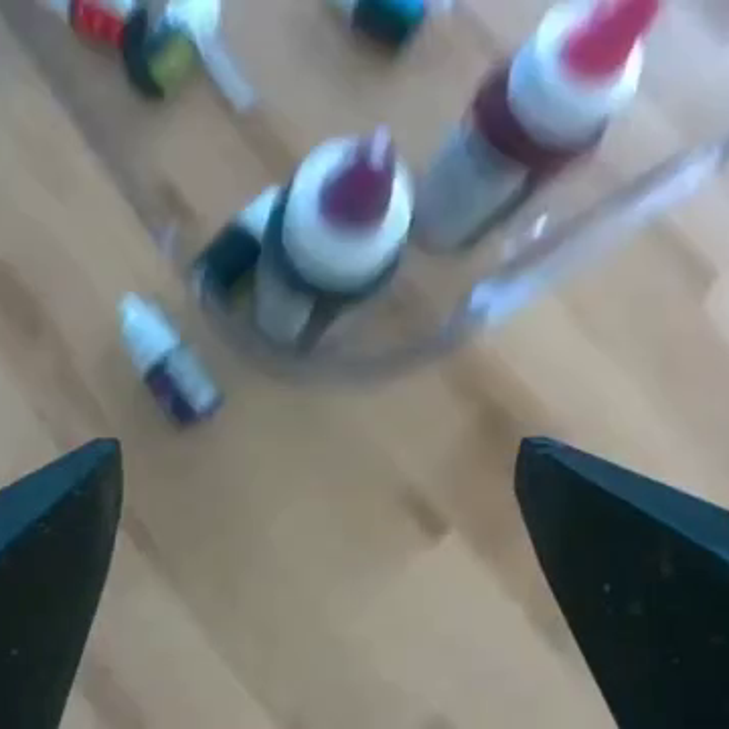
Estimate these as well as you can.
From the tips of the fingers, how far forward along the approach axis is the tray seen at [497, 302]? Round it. About 15 cm.
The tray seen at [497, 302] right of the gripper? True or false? True.
